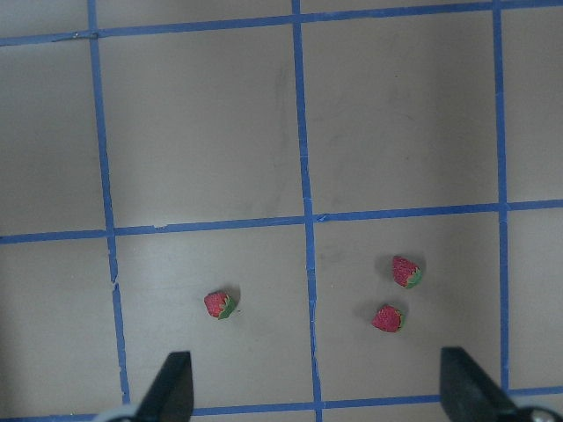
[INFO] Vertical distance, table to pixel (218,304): 26 mm
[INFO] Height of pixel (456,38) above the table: 0 mm
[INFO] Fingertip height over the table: 341 mm
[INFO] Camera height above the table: 496 mm
